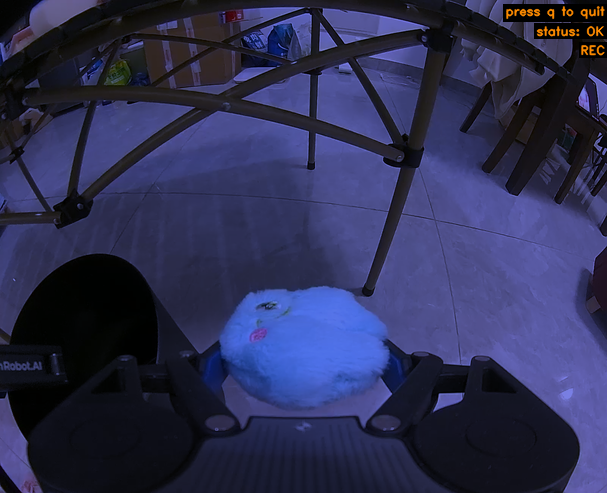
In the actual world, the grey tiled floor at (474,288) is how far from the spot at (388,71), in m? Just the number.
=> 1.80
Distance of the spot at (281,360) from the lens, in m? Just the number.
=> 0.10
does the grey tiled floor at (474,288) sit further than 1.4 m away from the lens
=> No.
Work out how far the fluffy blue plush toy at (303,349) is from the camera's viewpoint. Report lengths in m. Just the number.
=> 0.10
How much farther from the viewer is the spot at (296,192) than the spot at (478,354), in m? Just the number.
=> 0.23
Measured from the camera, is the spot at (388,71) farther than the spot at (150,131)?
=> Yes.
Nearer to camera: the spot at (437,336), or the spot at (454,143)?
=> spot at (437,336)
